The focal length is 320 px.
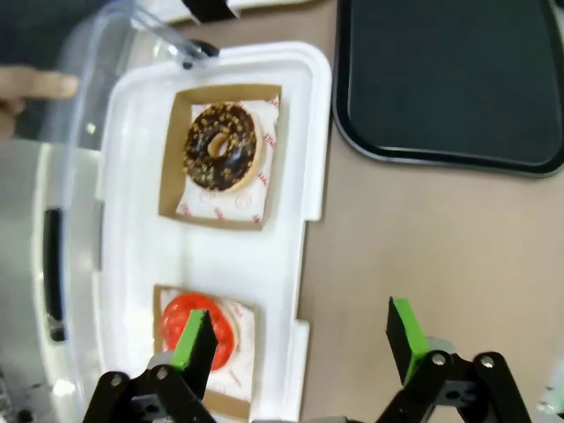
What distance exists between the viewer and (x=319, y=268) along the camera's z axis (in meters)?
0.32

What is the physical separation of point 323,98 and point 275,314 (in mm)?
223

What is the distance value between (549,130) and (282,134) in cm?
29.0

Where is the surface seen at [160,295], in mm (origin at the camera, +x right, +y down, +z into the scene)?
(-142, 93, 349)

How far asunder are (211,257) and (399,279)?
0.20m

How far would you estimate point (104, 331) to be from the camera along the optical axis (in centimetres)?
40.2

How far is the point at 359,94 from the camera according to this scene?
30.4cm

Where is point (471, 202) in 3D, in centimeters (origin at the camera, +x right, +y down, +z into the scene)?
(18.3, -1.3, 27.0)

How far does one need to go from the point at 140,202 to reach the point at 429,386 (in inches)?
15.49

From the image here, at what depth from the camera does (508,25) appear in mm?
248

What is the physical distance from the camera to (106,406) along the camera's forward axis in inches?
2.87

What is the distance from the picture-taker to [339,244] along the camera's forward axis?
0.31 m

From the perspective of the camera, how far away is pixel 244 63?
1.055 ft

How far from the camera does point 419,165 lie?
0.29 m

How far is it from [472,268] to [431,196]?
0.08 metres

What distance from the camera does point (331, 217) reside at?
1.032 feet

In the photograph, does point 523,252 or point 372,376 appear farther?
point 372,376

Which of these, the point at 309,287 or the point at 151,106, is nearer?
the point at 309,287

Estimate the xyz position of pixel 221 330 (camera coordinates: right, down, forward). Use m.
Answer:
(-0.063, 0.118, 0.315)

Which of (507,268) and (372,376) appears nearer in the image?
(507,268)

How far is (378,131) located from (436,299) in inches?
6.86
